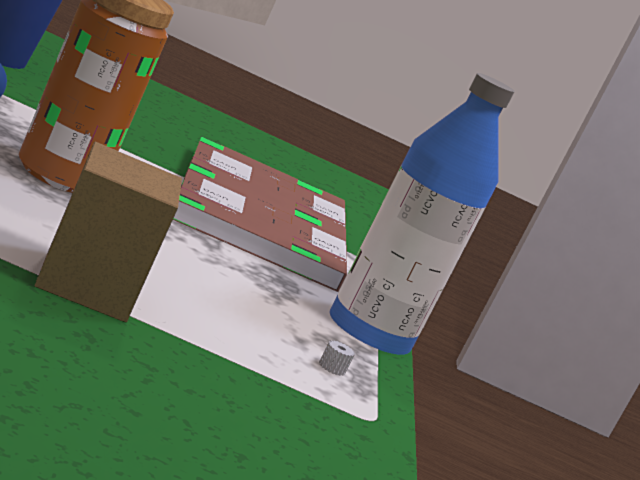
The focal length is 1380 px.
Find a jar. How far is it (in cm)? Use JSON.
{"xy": [94, 86], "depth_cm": 99.8}
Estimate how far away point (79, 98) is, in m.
1.00
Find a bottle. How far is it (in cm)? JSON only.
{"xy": [424, 223], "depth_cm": 98.8}
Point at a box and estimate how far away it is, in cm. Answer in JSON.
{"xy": [110, 232], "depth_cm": 83.8}
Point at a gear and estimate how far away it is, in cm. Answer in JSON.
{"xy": [336, 358], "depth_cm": 93.0}
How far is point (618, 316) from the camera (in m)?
3.32
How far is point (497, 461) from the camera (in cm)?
295.7
